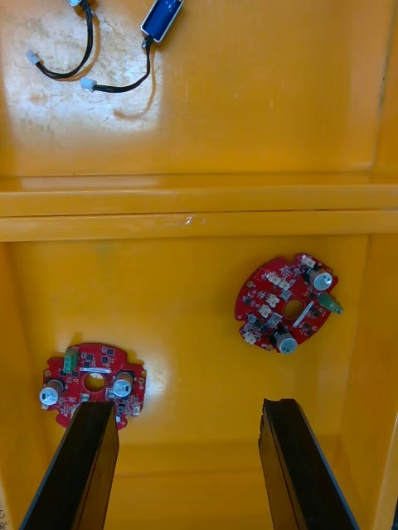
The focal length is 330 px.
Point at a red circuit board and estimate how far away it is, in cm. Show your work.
Pixel: (107, 361)
Edge pixels: (43, 383), (144, 388)
Size in the image = √((144 − 43)² + (388 − 383)²) = 101 px
Real size ≈ 9.1 cm
Depth = focal length × real size / size in the image = 330 × 9.1 / 101 = 29.7 cm
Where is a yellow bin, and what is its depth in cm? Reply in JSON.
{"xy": [153, 221], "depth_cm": 19.8}
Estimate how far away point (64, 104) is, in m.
0.235
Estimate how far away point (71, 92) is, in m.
0.233
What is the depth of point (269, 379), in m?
0.311
